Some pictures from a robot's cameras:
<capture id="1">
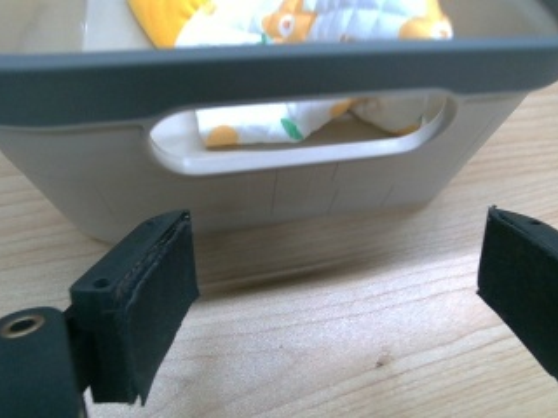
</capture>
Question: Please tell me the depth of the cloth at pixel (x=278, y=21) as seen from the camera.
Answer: 173 millimeters.

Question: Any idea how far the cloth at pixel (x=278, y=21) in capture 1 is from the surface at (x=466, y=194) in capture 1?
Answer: 121 millimeters.

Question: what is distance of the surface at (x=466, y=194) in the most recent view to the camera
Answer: 181 millimeters.

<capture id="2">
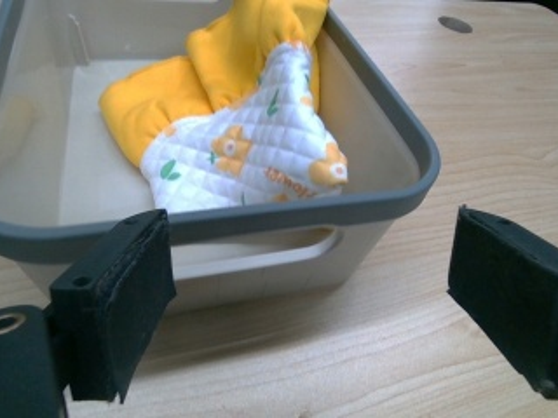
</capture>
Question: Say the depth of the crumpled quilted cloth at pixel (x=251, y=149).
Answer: 214 millimeters.

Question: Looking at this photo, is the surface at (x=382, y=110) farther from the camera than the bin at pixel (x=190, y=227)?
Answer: Yes.

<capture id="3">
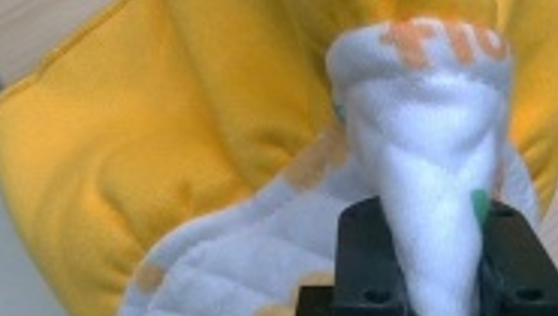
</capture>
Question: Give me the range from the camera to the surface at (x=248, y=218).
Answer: 125 millimeters.

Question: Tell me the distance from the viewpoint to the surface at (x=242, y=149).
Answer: 126 millimeters.

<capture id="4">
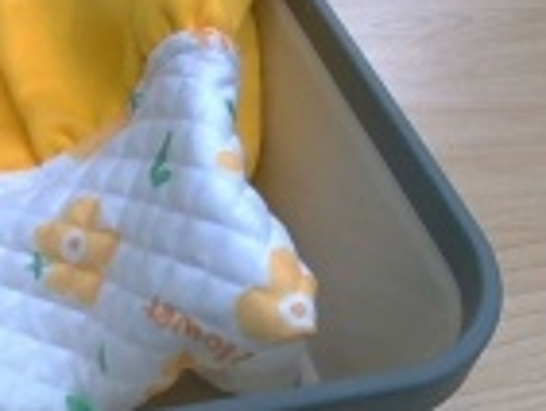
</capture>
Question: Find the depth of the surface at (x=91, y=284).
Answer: 230 millimeters.

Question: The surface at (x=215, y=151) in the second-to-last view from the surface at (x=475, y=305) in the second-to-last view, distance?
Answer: 71 millimeters.

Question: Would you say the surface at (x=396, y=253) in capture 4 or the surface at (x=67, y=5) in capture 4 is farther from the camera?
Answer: The surface at (x=67, y=5) in capture 4.

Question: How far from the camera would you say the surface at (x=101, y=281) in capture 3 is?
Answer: 148 millimeters.

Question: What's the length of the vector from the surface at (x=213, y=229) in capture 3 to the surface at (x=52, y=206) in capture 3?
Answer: 51 millimeters.

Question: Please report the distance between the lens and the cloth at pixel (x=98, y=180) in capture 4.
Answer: 239 millimeters.

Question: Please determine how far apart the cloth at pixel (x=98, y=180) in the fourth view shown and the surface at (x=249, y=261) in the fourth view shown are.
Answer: 64 millimeters.

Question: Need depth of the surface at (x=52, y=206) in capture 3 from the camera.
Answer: 161 millimeters.

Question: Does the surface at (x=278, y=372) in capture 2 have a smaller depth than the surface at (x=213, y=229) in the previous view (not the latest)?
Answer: No.

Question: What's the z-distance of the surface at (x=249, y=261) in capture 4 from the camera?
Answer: 197 millimeters.

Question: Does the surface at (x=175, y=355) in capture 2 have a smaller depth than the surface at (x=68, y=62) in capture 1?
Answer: No.

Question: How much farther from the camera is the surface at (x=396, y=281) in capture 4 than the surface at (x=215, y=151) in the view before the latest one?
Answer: 87 millimeters.

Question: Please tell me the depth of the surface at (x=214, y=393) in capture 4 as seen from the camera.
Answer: 249 millimeters.

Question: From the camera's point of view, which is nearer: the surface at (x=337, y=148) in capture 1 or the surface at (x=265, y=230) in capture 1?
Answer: The surface at (x=337, y=148) in capture 1.

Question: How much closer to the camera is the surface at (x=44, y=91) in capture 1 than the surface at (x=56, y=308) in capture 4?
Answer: 154 millimeters.

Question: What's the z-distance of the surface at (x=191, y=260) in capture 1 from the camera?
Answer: 94 millimeters.

